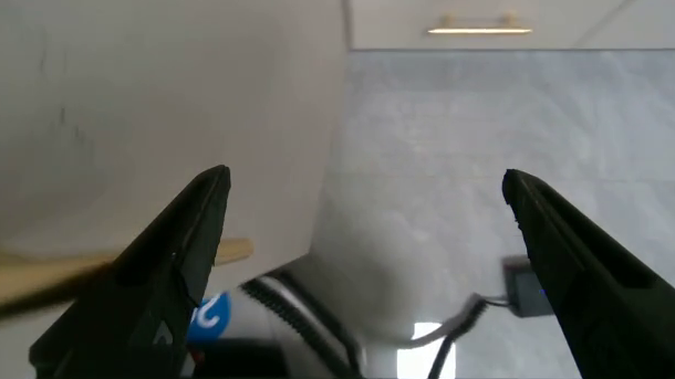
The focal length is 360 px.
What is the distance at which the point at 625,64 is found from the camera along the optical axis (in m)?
0.734

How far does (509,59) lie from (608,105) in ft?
0.733

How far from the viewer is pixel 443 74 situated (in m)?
0.757

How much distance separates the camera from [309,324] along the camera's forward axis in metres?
0.504

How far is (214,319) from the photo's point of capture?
515 mm

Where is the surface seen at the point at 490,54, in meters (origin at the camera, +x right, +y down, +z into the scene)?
(0.326, -0.288, 0.754)

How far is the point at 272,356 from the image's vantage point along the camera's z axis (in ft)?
1.662

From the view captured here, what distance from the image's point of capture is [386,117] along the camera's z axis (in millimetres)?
762

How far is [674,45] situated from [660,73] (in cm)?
6.8

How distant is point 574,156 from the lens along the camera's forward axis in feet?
2.383

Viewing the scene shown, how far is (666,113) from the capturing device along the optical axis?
719 millimetres

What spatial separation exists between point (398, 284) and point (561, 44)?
22.02 inches

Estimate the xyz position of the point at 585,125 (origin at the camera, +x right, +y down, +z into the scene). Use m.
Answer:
(0.515, -0.133, 0.730)

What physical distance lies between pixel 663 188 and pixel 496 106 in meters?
0.365

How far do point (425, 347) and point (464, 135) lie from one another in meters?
0.441

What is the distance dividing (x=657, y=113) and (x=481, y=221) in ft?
1.400

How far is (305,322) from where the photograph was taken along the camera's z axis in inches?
19.80

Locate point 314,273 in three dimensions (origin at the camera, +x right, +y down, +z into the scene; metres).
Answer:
(-0.047, 0.174, 0.748)
